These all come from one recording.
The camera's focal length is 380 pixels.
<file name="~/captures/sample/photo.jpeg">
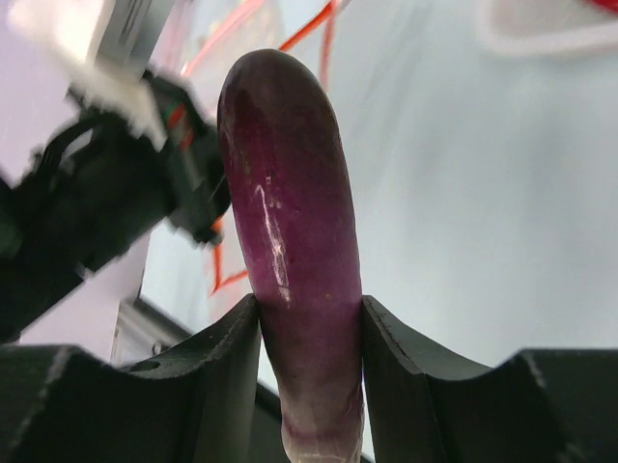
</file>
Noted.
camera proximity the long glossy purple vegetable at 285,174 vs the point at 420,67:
the long glossy purple vegetable at 285,174
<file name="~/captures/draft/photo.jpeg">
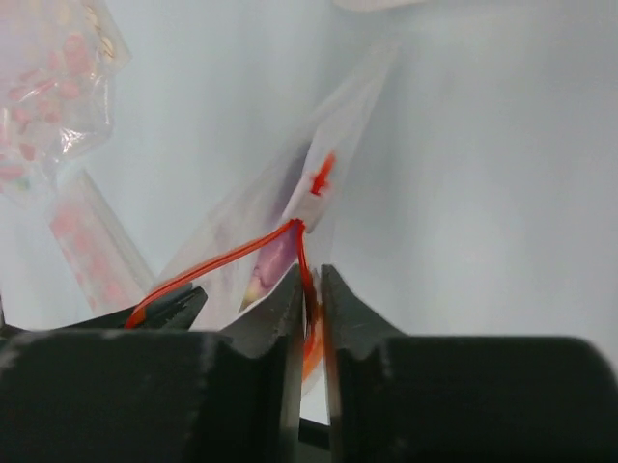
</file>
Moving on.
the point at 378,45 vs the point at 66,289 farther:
the point at 66,289
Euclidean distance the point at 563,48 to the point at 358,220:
22 centimetres
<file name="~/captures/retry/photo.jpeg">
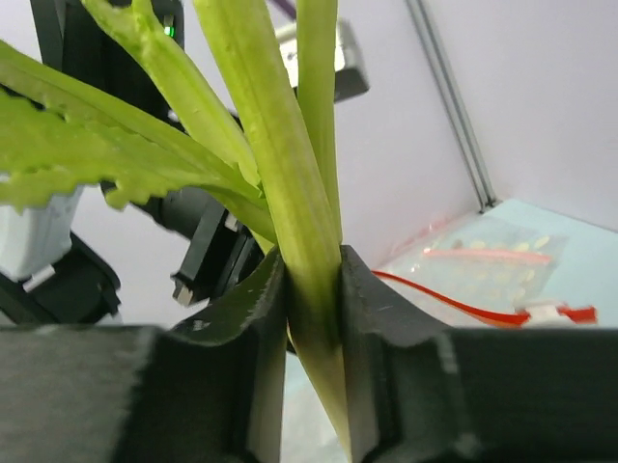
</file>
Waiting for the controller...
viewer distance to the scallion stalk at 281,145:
11 centimetres
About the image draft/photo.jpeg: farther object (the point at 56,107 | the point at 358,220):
the point at 56,107
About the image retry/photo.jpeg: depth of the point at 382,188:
85 centimetres
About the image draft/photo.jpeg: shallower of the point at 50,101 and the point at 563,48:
the point at 563,48
